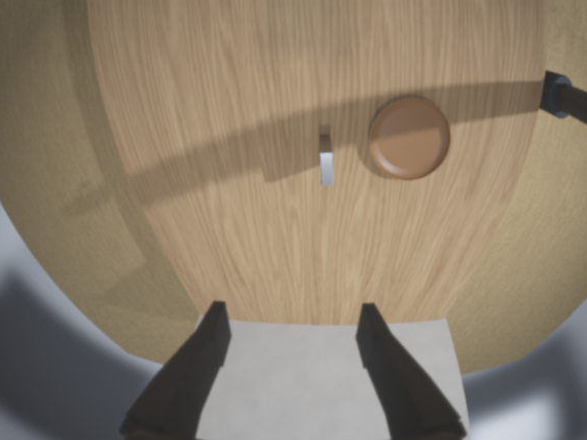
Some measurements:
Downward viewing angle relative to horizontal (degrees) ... 52
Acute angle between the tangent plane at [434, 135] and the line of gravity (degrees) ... 89
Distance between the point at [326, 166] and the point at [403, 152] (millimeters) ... 151
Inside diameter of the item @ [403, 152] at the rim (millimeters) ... 137
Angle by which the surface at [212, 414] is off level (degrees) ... 90
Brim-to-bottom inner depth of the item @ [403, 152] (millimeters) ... 13
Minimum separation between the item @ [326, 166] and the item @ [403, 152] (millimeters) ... 59
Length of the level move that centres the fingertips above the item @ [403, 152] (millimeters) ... 155
